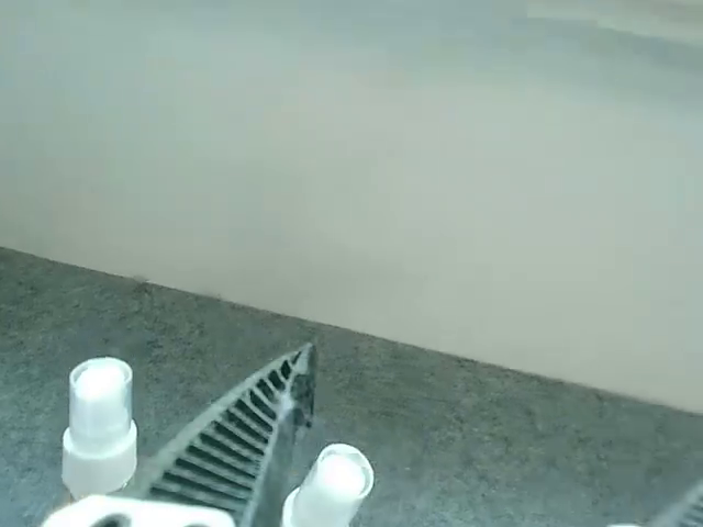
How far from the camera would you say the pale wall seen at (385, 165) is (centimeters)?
30.7 cm.
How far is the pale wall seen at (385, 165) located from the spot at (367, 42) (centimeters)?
7.1 cm.
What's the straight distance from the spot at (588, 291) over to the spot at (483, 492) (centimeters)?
14.4 cm.
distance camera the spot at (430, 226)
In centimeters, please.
32.5 cm.
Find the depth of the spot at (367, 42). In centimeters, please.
26.8 cm.
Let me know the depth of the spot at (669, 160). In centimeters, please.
27.2 cm.
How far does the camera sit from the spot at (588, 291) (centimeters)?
32.7 cm.
